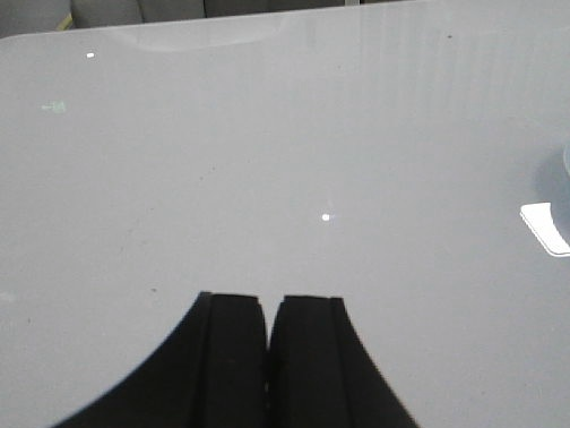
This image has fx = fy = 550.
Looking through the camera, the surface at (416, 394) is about 10.9 inches away.
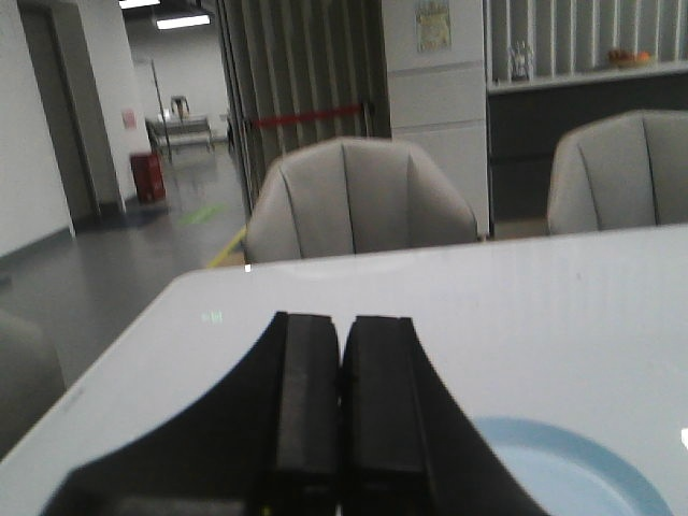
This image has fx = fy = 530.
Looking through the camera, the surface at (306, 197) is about 44.8 inches away.
